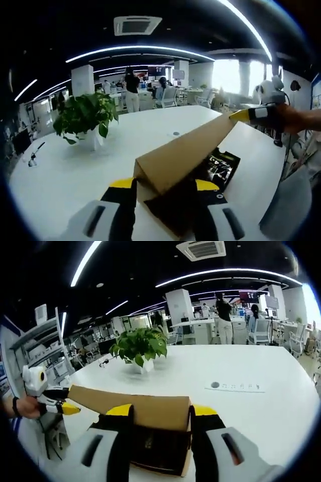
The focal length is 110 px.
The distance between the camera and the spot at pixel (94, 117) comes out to 38.1 cm.
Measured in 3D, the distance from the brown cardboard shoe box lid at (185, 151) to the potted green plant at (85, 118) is 42.3 cm.
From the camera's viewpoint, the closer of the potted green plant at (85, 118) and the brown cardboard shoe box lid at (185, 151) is the brown cardboard shoe box lid.
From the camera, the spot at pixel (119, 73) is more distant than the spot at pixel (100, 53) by 227.2 cm.
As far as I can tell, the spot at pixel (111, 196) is 6.9 cm from the camera.
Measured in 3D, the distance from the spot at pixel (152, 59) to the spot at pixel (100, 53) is 286.5 cm.
